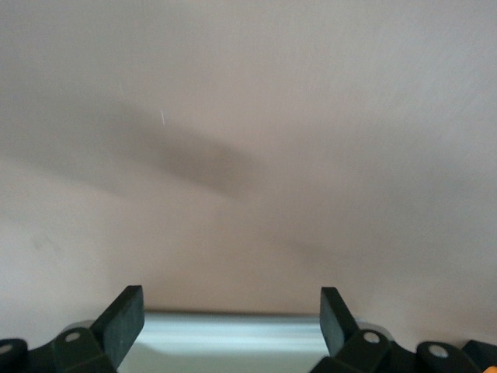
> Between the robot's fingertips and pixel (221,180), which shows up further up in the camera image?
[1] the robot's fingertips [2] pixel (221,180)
[2] pixel (221,180)
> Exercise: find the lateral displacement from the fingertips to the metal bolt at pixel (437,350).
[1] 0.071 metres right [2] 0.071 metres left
[1] 0.071 metres right
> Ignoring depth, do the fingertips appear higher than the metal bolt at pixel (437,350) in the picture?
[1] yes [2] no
[1] yes
